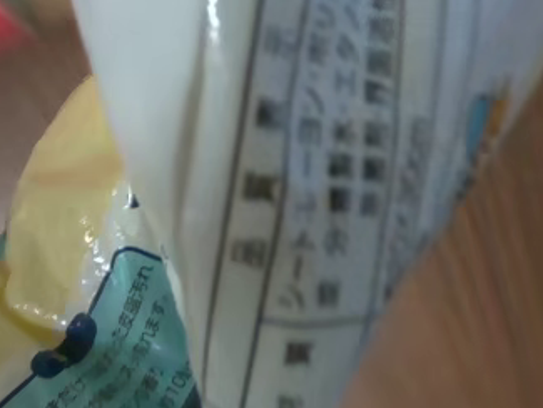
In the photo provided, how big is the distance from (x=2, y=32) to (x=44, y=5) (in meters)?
0.018

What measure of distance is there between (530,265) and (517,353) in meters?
0.057

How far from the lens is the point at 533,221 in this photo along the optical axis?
0.239 m

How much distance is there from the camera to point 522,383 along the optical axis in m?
0.294

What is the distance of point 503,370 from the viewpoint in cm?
28.7

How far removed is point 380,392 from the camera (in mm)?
289

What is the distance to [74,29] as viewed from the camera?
182 mm

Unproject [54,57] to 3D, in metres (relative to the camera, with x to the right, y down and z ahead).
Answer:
(-0.077, -0.052, 0.187)

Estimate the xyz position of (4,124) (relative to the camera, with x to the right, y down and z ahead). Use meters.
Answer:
(-0.101, -0.030, 0.199)

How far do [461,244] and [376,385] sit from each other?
93 millimetres

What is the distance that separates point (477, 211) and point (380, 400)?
121mm

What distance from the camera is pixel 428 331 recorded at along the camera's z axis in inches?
10.58

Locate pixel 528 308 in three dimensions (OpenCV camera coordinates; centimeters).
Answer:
(12.2, 5.0, 26.5)

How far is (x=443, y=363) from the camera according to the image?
0.281 m

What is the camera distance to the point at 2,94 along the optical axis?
7.58 inches

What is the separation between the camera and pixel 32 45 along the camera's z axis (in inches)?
7.26
